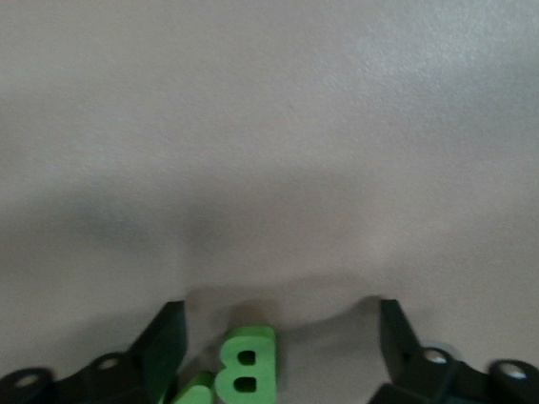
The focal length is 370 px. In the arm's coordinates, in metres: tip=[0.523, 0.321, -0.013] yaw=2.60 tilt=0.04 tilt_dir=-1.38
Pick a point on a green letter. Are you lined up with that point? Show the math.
Green letter: pixel (246, 379)
Where the gripper would land: (282, 311)
Error right in the picture ≈ -0.015 m
Error up in the picture ≈ -0.027 m
Picture right, in the arm's axes = (cos(yaw), sin(yaw)) = (cos(2.60), sin(2.60)) = (-0.857, 0.516)
Picture up, in the arm's axes = (-sin(yaw), cos(yaw)) = (-0.516, -0.857)
Move = error right × picture right + error up × picture up = -0.015 × (-0.857, 0.516) + (-0.027) × (-0.516, -0.857) = (0.027, 0.015) m
New position = tip + move = (0.523, 0.321) + (0.027, 0.015) = (0.550, 0.336) m
Distance to move = √(0.027² + 0.015²) = 0.031 m
Lined up (within 0.02 m)? 0.031 ≥ 0.02, so no
